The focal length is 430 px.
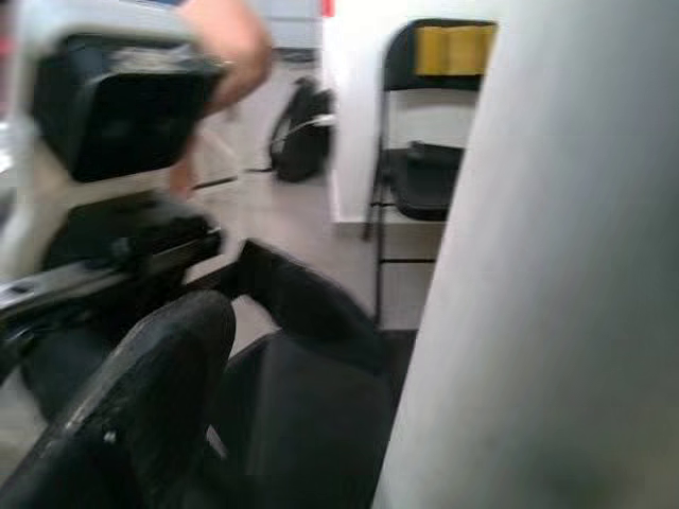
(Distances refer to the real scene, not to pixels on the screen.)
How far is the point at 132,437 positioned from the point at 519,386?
0.054 meters

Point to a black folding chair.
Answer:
[424, 158]

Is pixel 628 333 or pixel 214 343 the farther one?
pixel 214 343

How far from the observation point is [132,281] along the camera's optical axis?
12.0cm

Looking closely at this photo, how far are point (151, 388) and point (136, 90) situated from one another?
6.9cm

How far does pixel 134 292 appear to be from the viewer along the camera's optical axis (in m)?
0.123

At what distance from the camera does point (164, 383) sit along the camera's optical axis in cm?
6.8

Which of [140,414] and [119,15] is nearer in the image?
[140,414]

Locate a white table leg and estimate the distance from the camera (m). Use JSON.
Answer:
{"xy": [551, 264], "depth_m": 0.055}

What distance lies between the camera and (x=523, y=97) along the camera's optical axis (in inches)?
2.06

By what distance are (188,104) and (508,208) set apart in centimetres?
9.4

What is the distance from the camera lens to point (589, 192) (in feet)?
0.166

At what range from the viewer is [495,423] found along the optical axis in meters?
0.063

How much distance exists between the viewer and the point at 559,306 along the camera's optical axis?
2.18 inches

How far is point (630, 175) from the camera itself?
49 millimetres

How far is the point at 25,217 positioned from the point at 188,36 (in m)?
0.066

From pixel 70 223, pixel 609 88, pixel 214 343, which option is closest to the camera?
pixel 609 88

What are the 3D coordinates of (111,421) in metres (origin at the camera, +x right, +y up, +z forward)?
(-0.031, -0.023, 0.058)

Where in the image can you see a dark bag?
(302,134)

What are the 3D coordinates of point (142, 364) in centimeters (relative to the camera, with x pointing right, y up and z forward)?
(-3.1, -1.7, 6.6)
